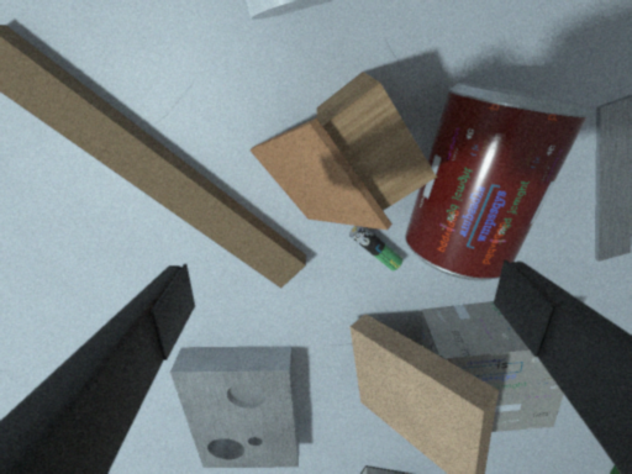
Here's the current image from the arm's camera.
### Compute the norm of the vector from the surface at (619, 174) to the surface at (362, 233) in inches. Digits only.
7.6

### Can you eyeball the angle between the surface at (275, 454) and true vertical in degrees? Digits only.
90

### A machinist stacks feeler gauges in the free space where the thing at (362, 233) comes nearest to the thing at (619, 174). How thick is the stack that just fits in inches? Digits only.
6.1

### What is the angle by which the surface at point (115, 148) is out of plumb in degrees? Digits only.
90

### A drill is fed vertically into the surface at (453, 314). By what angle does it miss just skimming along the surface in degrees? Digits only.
0

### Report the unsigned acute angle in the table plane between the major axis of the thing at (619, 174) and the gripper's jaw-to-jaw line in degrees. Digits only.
70

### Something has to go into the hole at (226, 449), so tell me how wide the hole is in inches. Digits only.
1.7

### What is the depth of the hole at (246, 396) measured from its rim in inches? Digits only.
0.2

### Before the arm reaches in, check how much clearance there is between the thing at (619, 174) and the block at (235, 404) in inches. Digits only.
11.3

